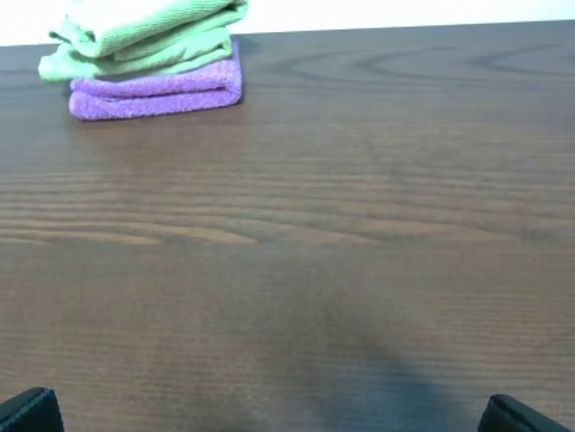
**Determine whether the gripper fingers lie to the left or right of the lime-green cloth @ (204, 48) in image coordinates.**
right

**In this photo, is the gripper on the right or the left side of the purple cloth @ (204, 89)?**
right

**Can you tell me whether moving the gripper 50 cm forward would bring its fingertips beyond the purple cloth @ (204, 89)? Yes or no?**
Yes.

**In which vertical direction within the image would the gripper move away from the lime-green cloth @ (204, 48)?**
down

